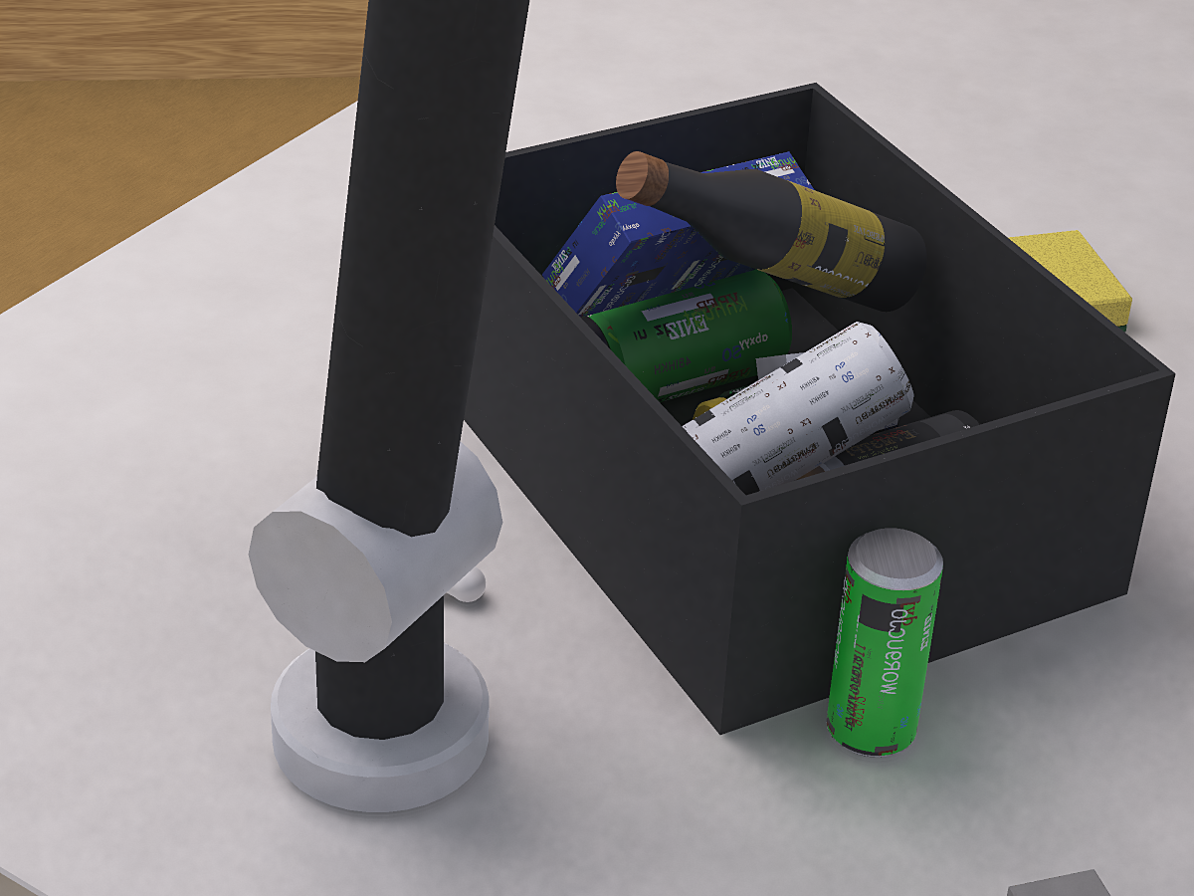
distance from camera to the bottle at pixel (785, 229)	5.0 ft.
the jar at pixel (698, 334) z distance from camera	5.4 ft.
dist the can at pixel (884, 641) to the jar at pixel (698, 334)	1.2 ft.
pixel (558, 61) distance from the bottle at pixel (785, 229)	2.0 ft.
